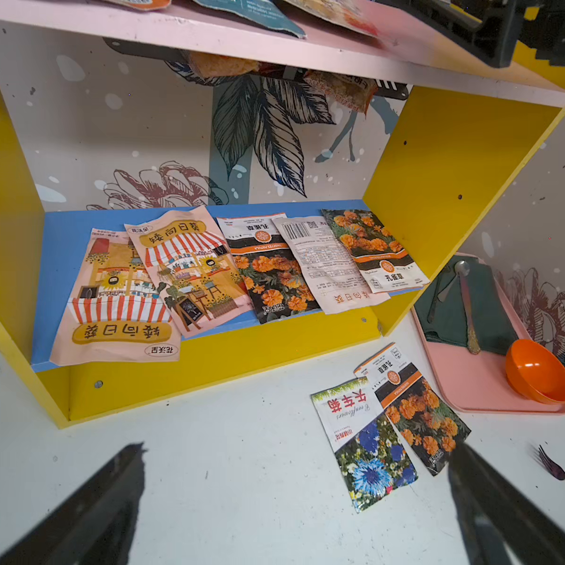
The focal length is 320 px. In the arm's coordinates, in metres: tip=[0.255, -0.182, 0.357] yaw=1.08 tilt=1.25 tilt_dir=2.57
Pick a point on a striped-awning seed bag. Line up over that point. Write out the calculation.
Striped-awning seed bag: pixel (115, 320)
Where the gripper would land: (211, 564)
Offset right in the image ≈ -0.136 m
Offset up in the image ≈ 0.161 m
Image right, in the arm's axes = (cos(yaw), sin(yaw)) = (cos(1.08), sin(1.08)) = (0.471, 0.882)
Image up, in the arm's axes = (-sin(yaw), cos(yaw)) = (-0.882, 0.471)
Move = offset right · image right + offset up · image up = -0.136 · (0.471, 0.882) + 0.161 · (-0.882, 0.471) = (-0.206, -0.044) m
New position = tip + move = (0.255, -0.182) + (-0.206, -0.044) = (0.049, -0.226) m
Distance to move = √((-0.206)² + (-0.044)²) = 0.211 m
Lined up already (within 0.02 m)? 0.211 ≥ 0.02, so no
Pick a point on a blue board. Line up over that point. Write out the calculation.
Blue board: pixel (68, 228)
Where the gripper would land: (211, 564)
Offset right in the image ≈ -0.233 m
Offset up in the image ≈ 0.276 m
Image right, in the arm's axes = (cos(yaw), sin(yaw)) = (cos(1.08), sin(1.08)) = (0.471, 0.882)
Image up, in the arm's axes = (-sin(yaw), cos(yaw)) = (-0.882, 0.471)
Move = offset right · image right + offset up · image up = -0.233 · (0.471, 0.882) + 0.276 · (-0.882, 0.471) = (-0.353, -0.076) m
New position = tip + move = (0.255, -0.182) + (-0.353, -0.076) = (-0.098, -0.258) m
Distance to move = √((-0.353)² + (-0.076)²) = 0.361 m
Lined up already (within 0.02 m)? 0.361 ≥ 0.02, so no
